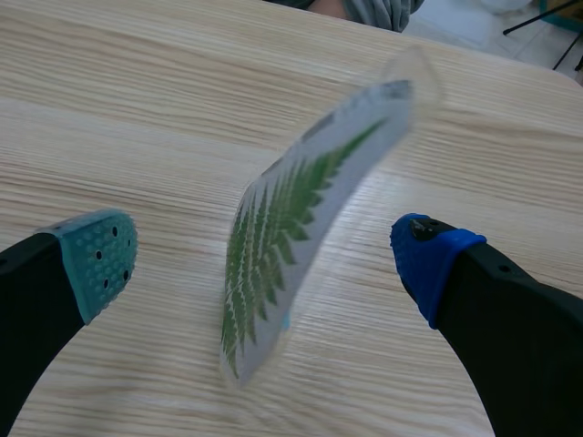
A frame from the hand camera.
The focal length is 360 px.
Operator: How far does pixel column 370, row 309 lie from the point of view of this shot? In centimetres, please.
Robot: 23 centimetres
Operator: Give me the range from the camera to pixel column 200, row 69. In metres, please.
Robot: 0.28 metres
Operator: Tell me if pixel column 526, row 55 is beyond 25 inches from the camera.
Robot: Yep
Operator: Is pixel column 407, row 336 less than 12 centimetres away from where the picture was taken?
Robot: Nope
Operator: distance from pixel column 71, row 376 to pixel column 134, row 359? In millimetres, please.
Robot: 32 millimetres
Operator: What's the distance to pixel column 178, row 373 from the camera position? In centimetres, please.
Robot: 19 centimetres
